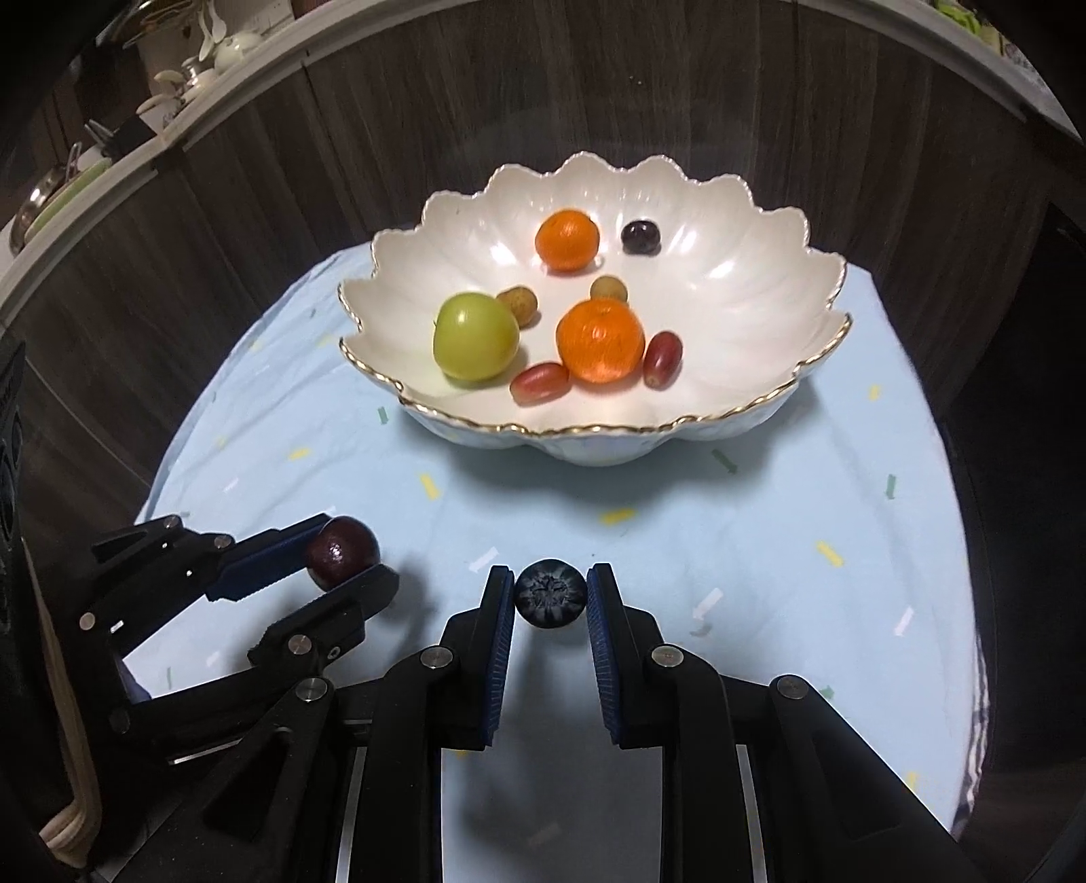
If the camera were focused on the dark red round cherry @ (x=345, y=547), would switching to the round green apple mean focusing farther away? Yes.
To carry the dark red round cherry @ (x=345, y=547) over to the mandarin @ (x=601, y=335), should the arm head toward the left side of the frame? No.
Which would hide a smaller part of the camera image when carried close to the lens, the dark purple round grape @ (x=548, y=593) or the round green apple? The dark purple round grape.
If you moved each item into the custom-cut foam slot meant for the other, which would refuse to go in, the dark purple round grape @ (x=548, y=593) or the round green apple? The round green apple.
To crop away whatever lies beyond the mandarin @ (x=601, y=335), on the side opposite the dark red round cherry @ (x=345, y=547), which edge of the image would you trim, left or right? Right.
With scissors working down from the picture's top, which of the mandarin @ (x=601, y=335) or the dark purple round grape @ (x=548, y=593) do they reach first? The mandarin.
